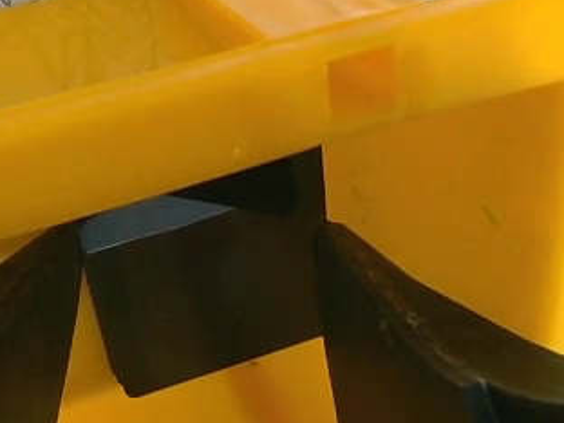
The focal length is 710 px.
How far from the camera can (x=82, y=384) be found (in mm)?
171

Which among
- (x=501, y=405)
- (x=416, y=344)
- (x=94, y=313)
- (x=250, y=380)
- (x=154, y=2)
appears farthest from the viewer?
(x=250, y=380)

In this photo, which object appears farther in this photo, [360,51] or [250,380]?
[250,380]

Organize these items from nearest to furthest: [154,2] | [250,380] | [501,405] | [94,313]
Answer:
[501,405]
[154,2]
[94,313]
[250,380]

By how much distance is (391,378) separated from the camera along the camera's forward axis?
0.096 m

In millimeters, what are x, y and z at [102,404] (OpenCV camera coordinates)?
(-44, 47, 174)

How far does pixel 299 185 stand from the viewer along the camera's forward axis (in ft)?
0.511

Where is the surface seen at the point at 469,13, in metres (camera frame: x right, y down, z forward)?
(0.019, -0.020, 0.072)

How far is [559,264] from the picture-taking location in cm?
10.9

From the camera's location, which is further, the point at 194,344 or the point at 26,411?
the point at 194,344

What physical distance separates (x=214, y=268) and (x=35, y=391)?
0.058 m

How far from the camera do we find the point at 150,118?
0.208 feet

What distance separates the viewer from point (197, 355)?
6.90 inches

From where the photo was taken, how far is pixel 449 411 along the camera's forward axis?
0.074 metres

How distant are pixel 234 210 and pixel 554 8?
0.293 feet

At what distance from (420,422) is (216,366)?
0.334 ft

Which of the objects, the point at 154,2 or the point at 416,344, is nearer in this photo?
the point at 416,344

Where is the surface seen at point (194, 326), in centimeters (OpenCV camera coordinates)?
(-2.1, 2.7, 16.9)

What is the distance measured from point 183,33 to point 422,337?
0.181ft

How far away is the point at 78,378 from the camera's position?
0.170 m

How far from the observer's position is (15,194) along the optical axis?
61 millimetres

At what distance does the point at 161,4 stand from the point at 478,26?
60 mm

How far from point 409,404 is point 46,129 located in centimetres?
5.5
